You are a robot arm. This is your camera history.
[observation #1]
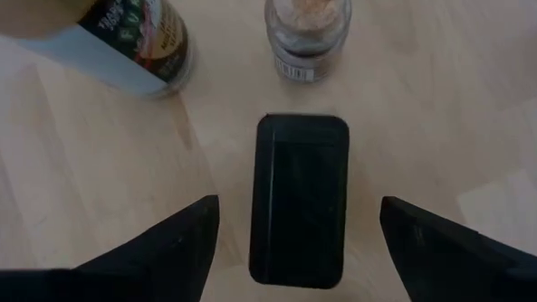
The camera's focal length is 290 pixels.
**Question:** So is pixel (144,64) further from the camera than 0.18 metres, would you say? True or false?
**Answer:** False.

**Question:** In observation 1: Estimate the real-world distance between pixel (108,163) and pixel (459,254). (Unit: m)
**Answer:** 0.196

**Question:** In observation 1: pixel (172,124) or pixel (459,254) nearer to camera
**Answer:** pixel (459,254)

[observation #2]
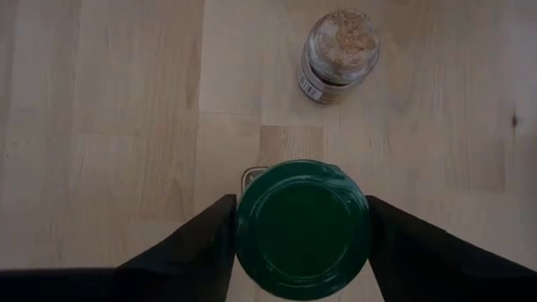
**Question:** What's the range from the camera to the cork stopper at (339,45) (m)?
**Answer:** 0.157

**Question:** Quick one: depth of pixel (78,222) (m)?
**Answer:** 0.203

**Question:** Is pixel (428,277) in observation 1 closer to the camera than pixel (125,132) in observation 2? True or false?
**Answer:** True.

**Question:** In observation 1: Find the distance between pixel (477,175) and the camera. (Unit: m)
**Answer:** 0.169

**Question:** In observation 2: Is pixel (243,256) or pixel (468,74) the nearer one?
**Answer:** pixel (243,256)

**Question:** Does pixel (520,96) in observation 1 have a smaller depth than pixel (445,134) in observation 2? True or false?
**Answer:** True.

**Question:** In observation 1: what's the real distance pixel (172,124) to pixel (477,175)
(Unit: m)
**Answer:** 0.189

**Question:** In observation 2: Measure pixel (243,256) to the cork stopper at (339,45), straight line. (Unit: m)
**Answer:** 0.121

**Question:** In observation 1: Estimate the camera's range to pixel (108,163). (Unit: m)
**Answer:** 0.193

